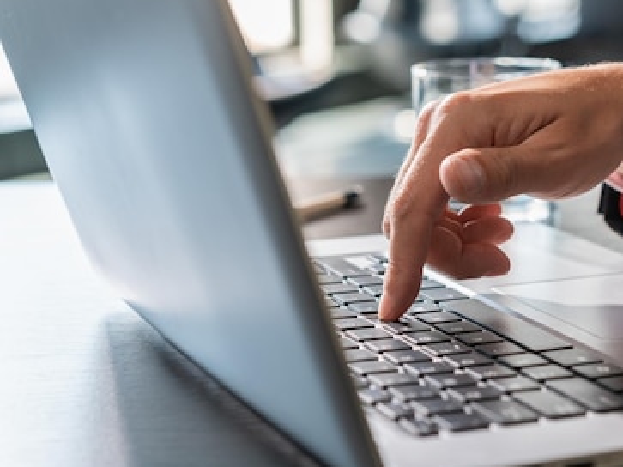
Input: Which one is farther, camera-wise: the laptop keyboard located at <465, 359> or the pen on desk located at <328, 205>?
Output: pen on desk
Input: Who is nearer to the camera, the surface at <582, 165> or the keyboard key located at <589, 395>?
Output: keyboard key located at <589, 395>
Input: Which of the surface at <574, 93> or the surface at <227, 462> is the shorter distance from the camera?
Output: surface at <227, 462>
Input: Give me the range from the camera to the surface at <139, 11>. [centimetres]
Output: 73
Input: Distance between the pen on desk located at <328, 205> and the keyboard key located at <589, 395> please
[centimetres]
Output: 47
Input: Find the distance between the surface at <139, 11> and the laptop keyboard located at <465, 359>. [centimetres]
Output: 18
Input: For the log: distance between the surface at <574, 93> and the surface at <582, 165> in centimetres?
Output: 3
